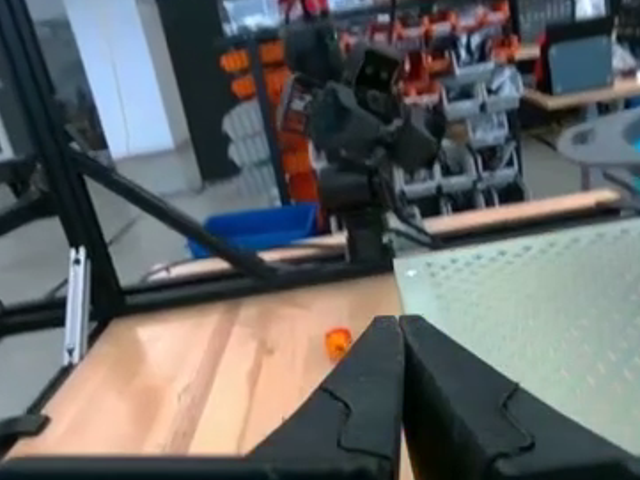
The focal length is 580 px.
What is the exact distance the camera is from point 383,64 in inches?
22.91

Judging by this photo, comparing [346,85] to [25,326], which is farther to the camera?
[25,326]

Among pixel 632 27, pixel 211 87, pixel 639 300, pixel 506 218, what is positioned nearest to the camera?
pixel 639 300

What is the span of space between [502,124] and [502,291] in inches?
85.24

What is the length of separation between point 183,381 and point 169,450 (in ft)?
0.36

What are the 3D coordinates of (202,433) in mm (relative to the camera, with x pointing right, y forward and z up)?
(-104, 512, -172)

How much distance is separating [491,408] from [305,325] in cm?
60.3

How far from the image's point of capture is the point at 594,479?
3.8cm

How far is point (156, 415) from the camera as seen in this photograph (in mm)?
550

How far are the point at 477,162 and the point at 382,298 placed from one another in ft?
6.16

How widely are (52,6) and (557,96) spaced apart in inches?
182.19

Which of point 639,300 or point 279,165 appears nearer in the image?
point 639,300

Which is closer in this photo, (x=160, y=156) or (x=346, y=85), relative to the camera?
(x=346, y=85)

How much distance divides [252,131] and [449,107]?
1024 mm

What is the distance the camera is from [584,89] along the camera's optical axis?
2192 mm

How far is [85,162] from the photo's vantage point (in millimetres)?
717

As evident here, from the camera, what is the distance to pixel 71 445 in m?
0.53

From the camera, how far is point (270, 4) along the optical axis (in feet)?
9.27

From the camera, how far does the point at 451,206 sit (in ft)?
8.11

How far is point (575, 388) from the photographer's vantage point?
0.23 m

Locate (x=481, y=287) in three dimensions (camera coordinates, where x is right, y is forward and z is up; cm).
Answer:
(9.5, 33.2, -2.8)

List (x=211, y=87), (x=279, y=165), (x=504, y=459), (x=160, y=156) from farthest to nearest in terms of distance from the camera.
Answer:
(x=160, y=156) → (x=211, y=87) → (x=279, y=165) → (x=504, y=459)

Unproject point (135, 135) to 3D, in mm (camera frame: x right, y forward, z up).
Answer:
(-1708, 5361, 973)
